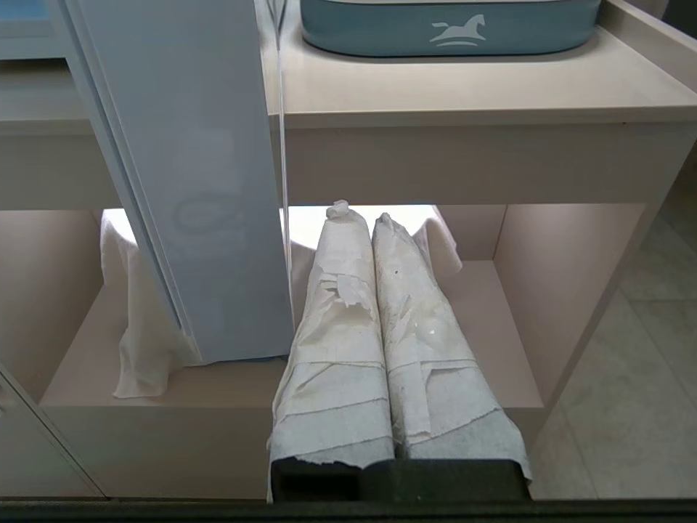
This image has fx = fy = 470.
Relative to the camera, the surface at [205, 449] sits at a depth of 84.1 cm.
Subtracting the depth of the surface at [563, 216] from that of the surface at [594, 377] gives 58.5 cm.
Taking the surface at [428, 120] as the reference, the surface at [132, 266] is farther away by 26.8 cm.
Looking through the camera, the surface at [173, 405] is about 74.9 cm away.
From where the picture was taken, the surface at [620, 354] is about 131.3 cm away.
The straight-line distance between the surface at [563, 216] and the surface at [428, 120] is 35.7 cm.
